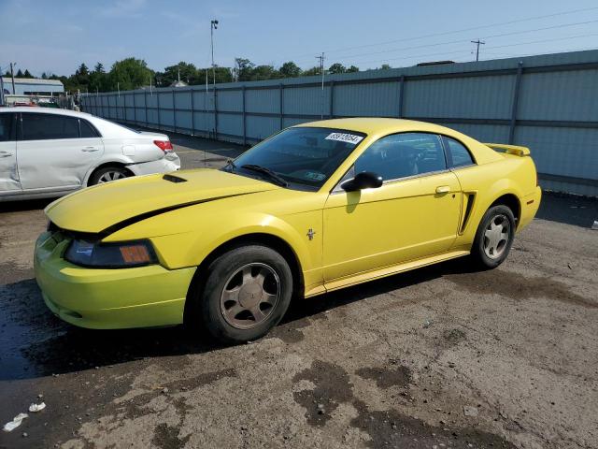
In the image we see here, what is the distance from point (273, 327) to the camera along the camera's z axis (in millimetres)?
3598

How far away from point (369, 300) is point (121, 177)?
16.6 feet

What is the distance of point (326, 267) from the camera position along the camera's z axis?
364cm

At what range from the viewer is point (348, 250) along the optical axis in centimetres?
372

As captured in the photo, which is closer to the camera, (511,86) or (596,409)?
(596,409)

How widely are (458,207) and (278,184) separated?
1.78 m

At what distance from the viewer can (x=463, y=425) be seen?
8.48 ft

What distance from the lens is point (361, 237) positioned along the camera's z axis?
12.3ft

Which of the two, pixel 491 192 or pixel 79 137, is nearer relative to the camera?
pixel 491 192

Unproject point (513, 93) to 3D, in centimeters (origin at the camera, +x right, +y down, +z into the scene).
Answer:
(471, -288, 1051)

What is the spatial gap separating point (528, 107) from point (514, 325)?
26.2 feet

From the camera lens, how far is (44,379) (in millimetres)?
2953

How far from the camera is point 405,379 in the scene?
9.88ft

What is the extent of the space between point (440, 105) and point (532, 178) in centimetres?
736

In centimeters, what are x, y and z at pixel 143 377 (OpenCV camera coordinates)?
(-97, 95, 299)

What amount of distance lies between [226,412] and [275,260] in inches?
42.2

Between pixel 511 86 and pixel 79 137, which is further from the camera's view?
pixel 511 86

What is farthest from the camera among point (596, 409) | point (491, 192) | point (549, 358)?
point (491, 192)

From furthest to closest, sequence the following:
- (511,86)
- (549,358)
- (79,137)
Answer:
1. (511,86)
2. (79,137)
3. (549,358)

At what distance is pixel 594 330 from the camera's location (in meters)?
3.73

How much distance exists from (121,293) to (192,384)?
2.32 feet

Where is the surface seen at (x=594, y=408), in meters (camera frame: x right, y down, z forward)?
(1.69, 1.05, 2.74)

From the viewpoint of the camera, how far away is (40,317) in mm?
3812
